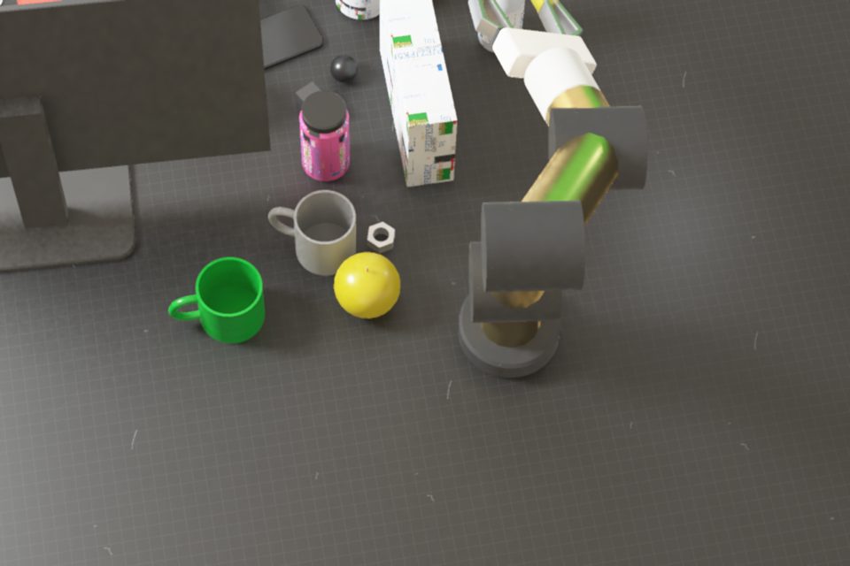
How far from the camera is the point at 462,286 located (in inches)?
115.02

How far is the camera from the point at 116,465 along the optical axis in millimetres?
2802

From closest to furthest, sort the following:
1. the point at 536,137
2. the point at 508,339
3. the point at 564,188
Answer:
the point at 564,188
the point at 508,339
the point at 536,137

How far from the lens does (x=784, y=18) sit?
10.218 feet

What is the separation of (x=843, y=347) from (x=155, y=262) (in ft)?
2.849

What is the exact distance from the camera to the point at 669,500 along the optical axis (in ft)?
9.168

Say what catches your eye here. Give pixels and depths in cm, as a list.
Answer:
- mug (226, 301): 290.1 cm
- jar (325, 135): 288.4 cm

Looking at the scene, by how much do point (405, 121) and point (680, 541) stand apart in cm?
61.8

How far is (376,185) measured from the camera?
9.795 feet

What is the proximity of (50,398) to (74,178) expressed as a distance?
1.000ft

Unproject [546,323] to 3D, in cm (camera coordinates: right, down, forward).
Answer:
(15.0, 5.0, 286.1)

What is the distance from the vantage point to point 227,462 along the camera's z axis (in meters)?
2.806

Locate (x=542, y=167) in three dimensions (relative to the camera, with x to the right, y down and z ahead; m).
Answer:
(0.152, -0.149, 3.002)

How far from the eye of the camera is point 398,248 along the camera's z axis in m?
2.944

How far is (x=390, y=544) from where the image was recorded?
276.3 centimetres

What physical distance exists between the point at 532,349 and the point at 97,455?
54.4 cm

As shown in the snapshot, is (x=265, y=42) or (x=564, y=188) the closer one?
(x=564, y=188)

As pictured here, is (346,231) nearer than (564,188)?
No
